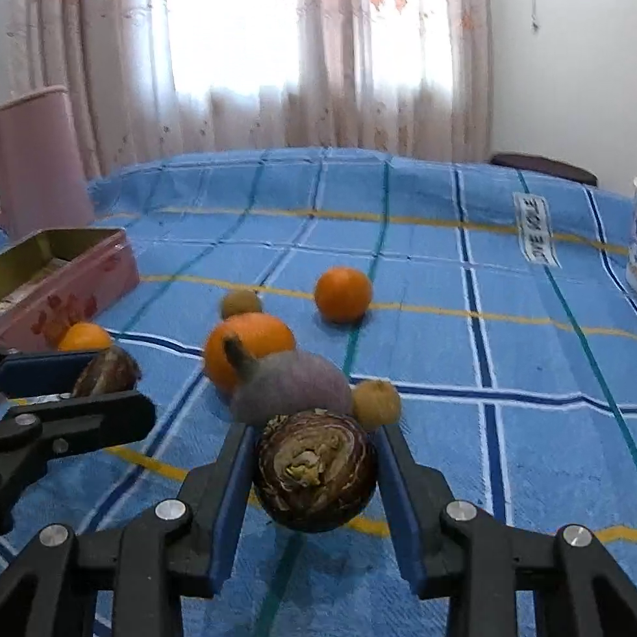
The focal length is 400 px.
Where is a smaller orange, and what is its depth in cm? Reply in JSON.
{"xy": [341, 292], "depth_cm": 24.0}
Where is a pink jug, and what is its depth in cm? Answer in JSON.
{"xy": [31, 134], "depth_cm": 37.6}
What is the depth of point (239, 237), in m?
0.38
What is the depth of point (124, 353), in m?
0.14
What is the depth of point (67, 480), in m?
0.15
